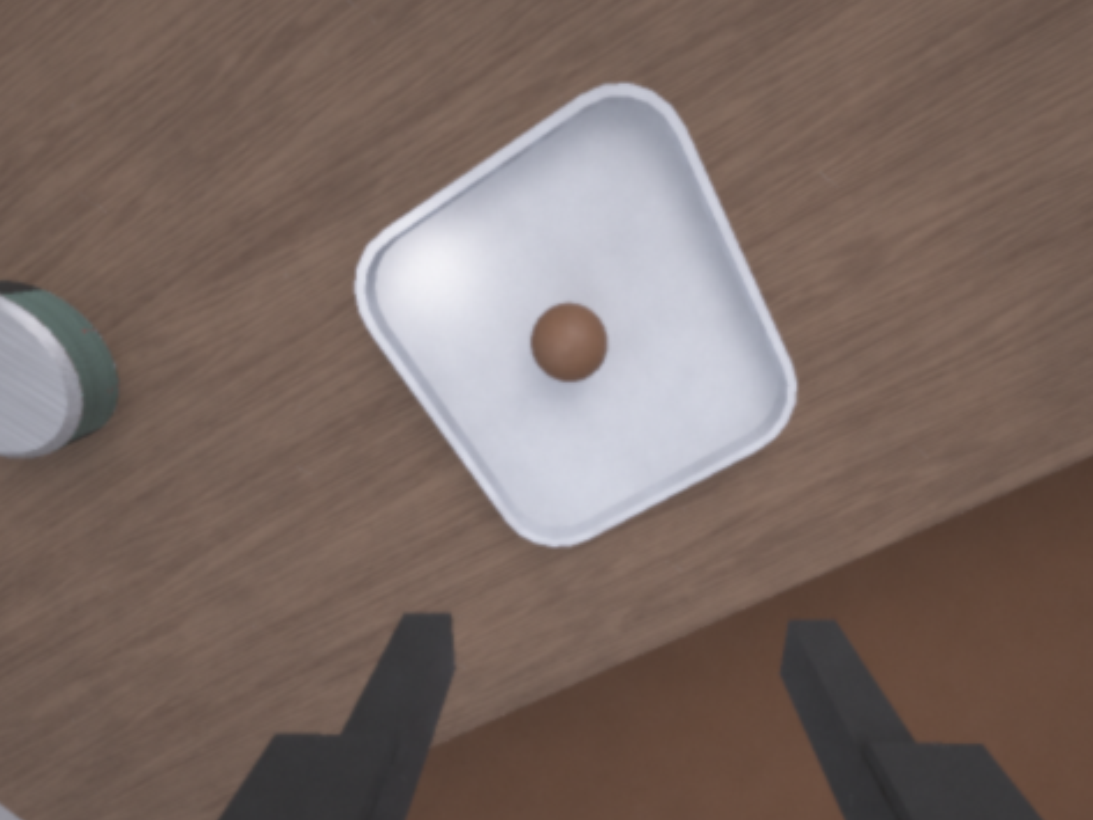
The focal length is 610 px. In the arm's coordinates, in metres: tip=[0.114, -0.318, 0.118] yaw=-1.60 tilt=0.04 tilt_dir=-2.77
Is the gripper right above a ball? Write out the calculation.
Ball: pixel (568, 341)
Going straight down, the gripper lands at: (600, 433)
Gap right in the image ≈ -0.018 m
Gap up in the image ≈ 0.058 m
Image right, in the arm's axes = (cos(yaw), sin(yaw)) = (cos(-1.60), sin(-1.60)) = (-0.029, -1.000)
Image up, in the arm's axes = (-sin(yaw), cos(yaw)) = (1.000, -0.029)
Move = gap right × image right + gap up × image up = -0.018 × (-0.029, -1.000) + 0.058 × (1.000, -0.029) = (0.059, 0.016) m
Target = tip + move = (0.114, -0.318) + (0.059, 0.016) = (0.173, -0.302) m
Distance to move = √(0.059² + 0.016²) = 0.061 m
Lined up (within 0.02 m)? 0.061 ≥ 0.02, so no
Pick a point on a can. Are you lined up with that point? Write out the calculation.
Can: pixel (5, 367)
Going straight down, the gripper lands at: (600, 433)
Gap right in the image ≈ -0.288 m
Gap up in the image ≈ 0.037 m
Image right, in the arm's axes = (cos(yaw), sin(yaw)) = (cos(-1.60), sin(-1.60)) = (-0.029, -1.000)
Image up, in the arm's axes = (-sin(yaw), cos(yaw)) = (1.000, -0.029)
Move = gap right × image right + gap up × image up = -0.288 × (-0.029, -1.000) + 0.037 × (1.000, -0.029) = (0.045, 0.287) m
Target = tip + move = (0.114, -0.318) + (0.045, 0.287) = (0.159, -0.031) m
Distance to move = √(0.045² + 0.287²) = 0.291 m
Lined up (within 0.02 m)? 0.291 ≥ 0.02, so no
